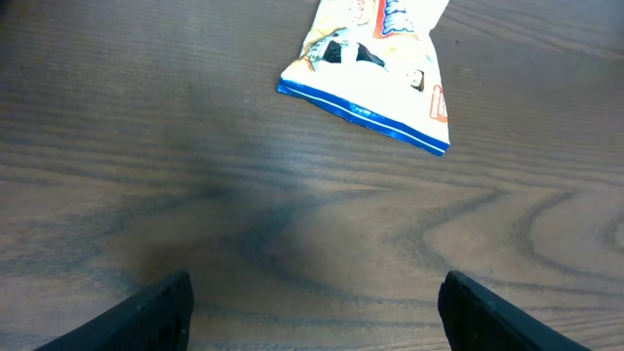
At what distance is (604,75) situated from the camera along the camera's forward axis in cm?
38.3

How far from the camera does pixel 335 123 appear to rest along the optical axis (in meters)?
0.24

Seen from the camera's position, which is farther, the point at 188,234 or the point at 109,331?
the point at 188,234

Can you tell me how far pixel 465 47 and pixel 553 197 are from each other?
0.17 metres

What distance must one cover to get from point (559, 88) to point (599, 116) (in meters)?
0.05

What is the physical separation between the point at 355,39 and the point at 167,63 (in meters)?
0.13

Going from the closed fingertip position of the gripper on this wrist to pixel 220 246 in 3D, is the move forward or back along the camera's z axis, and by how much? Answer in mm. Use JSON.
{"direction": "forward", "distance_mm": 86}

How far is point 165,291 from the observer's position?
83mm

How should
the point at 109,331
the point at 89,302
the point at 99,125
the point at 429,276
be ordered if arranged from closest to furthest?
the point at 109,331, the point at 89,302, the point at 99,125, the point at 429,276

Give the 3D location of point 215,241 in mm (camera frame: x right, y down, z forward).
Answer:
(-57, 37, 181)

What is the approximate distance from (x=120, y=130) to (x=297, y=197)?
115 mm

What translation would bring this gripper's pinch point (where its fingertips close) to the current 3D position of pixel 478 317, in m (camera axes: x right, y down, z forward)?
(0.039, -0.001, -0.022)

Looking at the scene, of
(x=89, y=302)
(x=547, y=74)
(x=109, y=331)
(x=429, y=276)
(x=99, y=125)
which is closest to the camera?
(x=109, y=331)

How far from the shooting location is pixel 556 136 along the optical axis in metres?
0.31

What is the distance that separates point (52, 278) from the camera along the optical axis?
15.3cm

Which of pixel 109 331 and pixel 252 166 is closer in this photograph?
pixel 109 331

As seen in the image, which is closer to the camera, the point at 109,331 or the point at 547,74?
the point at 109,331

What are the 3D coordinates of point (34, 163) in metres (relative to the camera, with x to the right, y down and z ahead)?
(-0.151, -0.007, 0.169)

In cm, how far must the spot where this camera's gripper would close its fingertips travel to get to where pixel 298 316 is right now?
9.5

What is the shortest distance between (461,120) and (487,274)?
0.431 feet

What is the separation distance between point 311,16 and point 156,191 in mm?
196

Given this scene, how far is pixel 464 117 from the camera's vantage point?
0.28 meters

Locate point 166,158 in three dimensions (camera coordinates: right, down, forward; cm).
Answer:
(-9.0, -1.1, 19.1)

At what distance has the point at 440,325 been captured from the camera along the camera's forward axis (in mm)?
201

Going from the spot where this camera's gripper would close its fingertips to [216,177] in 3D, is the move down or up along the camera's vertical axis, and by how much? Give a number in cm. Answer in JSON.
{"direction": "up", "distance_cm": 3.3}

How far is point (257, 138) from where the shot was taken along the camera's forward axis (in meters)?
0.21

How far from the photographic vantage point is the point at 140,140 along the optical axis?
190 millimetres
